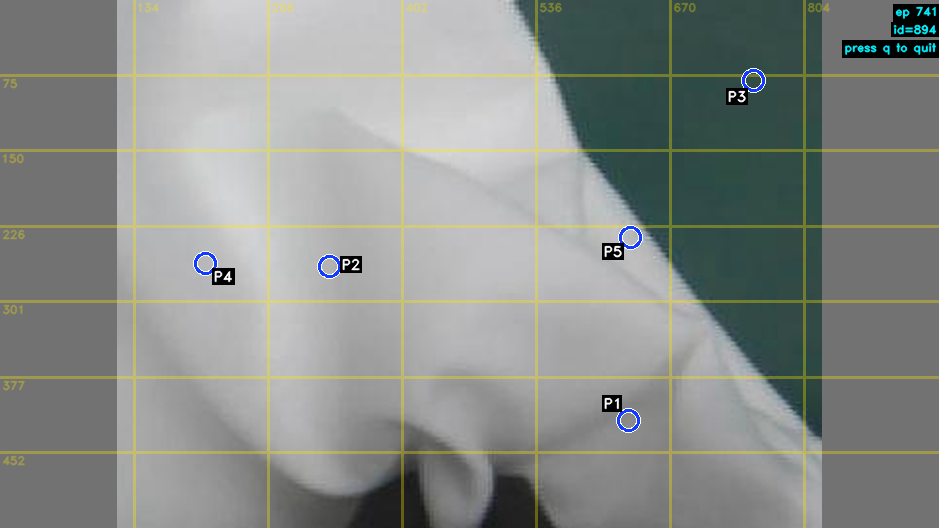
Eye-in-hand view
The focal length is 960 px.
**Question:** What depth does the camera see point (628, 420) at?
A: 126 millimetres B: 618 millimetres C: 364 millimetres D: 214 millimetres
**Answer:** A

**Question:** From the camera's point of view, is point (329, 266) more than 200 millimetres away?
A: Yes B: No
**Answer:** B

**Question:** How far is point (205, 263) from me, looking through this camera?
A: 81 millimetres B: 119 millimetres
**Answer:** B

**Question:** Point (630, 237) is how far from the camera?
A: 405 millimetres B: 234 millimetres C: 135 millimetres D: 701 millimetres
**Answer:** C

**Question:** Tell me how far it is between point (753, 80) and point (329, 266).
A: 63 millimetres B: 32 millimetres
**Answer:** A

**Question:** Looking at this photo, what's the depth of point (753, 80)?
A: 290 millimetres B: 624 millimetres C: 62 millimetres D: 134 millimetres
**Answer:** D

